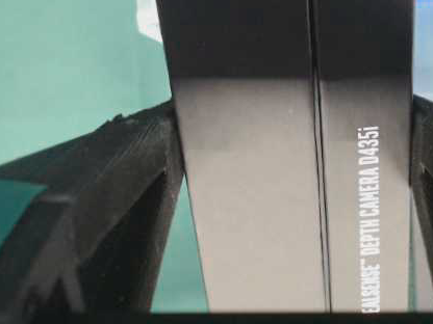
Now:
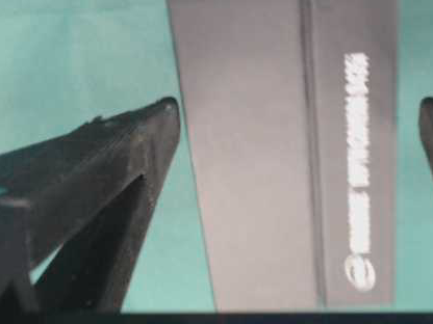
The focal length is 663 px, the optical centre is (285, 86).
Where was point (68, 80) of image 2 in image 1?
hidden
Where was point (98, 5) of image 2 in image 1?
hidden
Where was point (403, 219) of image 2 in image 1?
hidden
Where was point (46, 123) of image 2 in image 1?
hidden
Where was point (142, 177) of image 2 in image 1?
on the gripper
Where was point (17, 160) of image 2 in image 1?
on the gripper
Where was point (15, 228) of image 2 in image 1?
on the gripper
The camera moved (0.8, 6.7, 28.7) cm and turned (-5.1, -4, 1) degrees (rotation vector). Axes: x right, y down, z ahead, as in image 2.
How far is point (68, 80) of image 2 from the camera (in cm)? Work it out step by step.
Same point in image 1: hidden, so can't triangulate
Estimated depth: about 25.1 cm
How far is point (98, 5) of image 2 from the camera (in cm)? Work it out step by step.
Same point in image 1: hidden, so can't triangulate
Estimated depth: about 23.7 cm
